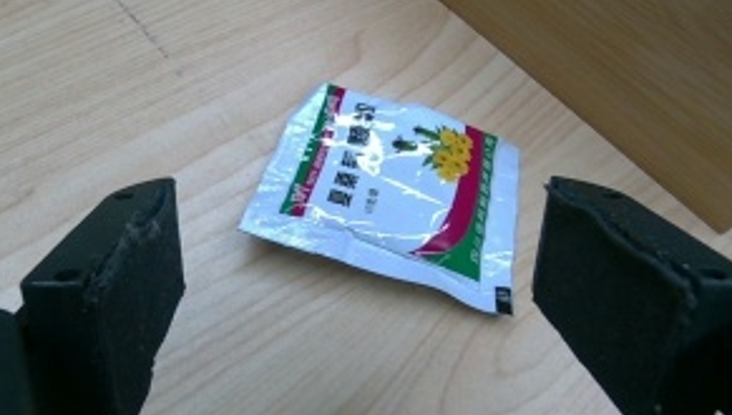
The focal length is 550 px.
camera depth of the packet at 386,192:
172 mm.
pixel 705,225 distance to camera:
197 mm.
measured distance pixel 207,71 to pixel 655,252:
166 mm.
